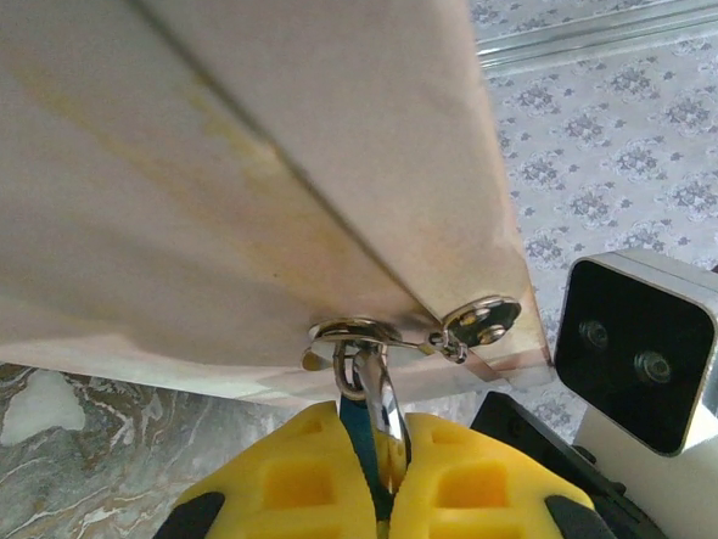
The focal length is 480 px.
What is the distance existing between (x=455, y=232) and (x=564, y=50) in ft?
2.45

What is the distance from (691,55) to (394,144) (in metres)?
0.78

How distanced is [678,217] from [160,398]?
2.241 ft

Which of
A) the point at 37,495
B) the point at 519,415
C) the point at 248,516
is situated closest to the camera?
the point at 248,516

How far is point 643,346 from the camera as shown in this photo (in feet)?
0.39

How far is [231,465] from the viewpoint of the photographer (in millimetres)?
72

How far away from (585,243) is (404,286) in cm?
65.3

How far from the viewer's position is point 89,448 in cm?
13.8

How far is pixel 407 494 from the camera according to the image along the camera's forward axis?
63 millimetres

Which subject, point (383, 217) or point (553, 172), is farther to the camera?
point (553, 172)

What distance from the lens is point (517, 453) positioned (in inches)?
2.89

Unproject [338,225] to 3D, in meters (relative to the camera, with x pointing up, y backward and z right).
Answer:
(0.007, -0.076, -0.003)

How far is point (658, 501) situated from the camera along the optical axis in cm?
14.1

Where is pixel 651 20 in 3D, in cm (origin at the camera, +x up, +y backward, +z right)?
(34.4, -63.4, 40.4)

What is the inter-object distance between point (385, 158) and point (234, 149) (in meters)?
0.02

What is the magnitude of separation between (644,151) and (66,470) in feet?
2.40

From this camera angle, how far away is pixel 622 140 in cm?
65.6

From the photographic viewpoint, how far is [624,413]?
12.7 centimetres

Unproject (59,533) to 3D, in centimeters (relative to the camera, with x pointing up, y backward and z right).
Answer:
(-7.0, -12.9, -7.9)

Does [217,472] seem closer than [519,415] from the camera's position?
Yes

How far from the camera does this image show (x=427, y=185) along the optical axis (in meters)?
0.07

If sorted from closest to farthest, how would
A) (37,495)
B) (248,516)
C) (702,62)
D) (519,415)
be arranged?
(248,516)
(37,495)
(519,415)
(702,62)

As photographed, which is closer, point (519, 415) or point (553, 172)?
point (519, 415)
